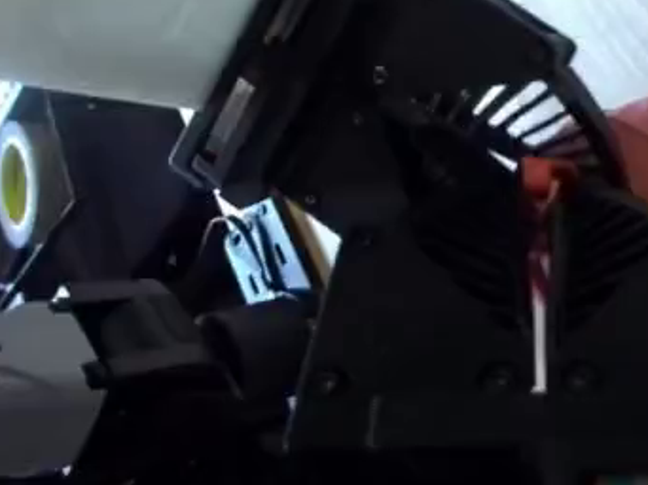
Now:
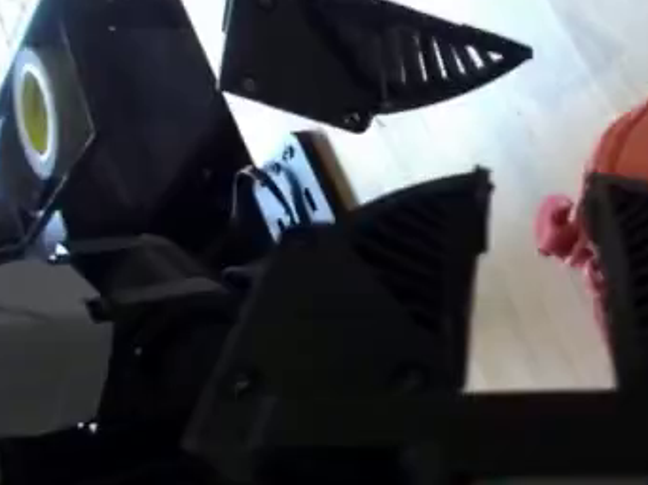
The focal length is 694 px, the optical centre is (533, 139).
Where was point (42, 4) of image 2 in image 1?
[32, 81]
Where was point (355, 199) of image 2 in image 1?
[324, 257]
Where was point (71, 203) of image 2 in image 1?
[42, 273]
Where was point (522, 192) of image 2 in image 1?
hidden
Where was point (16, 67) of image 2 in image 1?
out of view
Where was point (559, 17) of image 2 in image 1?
hidden
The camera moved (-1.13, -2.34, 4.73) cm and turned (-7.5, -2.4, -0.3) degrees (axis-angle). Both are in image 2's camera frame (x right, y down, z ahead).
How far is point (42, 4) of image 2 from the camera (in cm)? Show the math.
Match in image 1: (32, 81)
Lens distortion: small
With the camera's turn undone = (32, 81) rotated by (7.5, 2.4, 0.3) degrees = (66, -12)
Disparity in x = 66 - 42 = 24 px
Pixels from centre = 66 - 533 = -467 px
Depth = (focal length × move right - pixels from centre × move ahead) / disparity = (694 × (-1.13) - (-467) × 4.73) / 24 = (-784.22 - (-2208.91)) / 24 = 1424.69 / 24 = 59.4 cm
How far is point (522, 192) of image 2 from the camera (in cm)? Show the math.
Match in image 1: hidden, so can't triangulate
Depth by eye ≈ 33.8 cm
